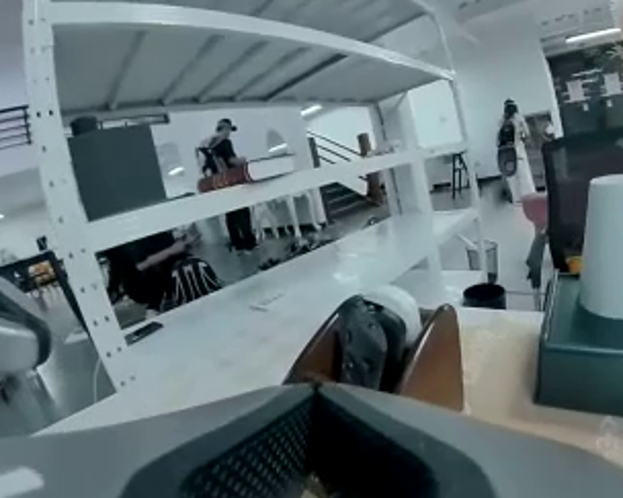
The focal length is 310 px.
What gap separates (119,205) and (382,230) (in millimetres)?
1453

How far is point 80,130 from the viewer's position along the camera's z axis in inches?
18.27

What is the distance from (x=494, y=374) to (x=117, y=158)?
0.67 metres

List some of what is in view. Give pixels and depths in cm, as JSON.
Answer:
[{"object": "remote control", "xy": [365, 343], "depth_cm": 17.0}]

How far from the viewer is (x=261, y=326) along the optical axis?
0.59 metres

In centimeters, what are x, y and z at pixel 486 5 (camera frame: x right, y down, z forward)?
(224.7, -311.7, 297.5)

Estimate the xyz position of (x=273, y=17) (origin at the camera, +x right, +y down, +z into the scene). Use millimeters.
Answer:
(-198, -1166, 1327)

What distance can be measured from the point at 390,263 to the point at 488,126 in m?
4.54

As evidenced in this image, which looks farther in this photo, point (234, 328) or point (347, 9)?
point (347, 9)

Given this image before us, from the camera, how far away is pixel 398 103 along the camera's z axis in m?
1.94

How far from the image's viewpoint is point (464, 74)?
4.30m

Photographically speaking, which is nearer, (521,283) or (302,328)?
(302,328)

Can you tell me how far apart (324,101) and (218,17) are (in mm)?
1133

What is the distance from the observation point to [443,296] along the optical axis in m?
1.73

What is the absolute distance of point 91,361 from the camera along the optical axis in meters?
1.70

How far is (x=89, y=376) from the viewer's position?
1.53 metres

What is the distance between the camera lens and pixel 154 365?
707 millimetres

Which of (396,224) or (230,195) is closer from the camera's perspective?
(230,195)
